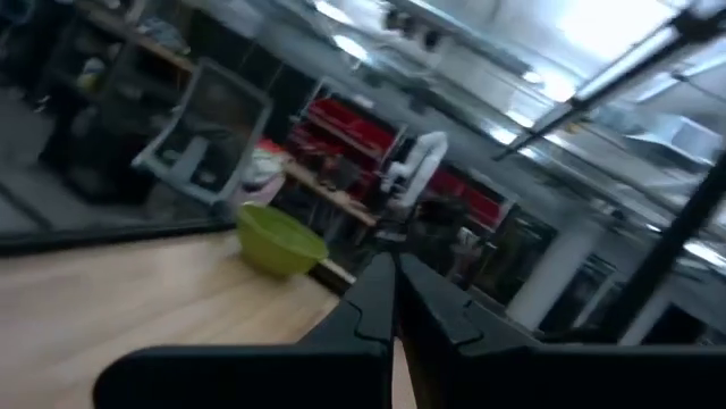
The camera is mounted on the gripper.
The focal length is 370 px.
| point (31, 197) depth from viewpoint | 1.96 m |
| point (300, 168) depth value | 2.92 m |
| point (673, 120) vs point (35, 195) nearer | point (35, 195) |
